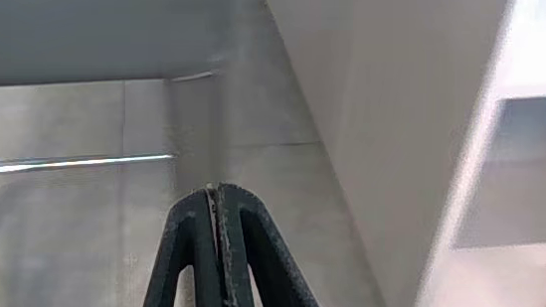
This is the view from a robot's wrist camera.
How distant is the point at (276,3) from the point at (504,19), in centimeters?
99.8cm
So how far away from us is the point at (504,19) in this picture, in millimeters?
545mm
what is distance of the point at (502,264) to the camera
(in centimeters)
88.3cm
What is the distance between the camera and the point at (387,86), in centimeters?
81.6cm
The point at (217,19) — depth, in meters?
0.417m
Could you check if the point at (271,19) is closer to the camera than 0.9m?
No
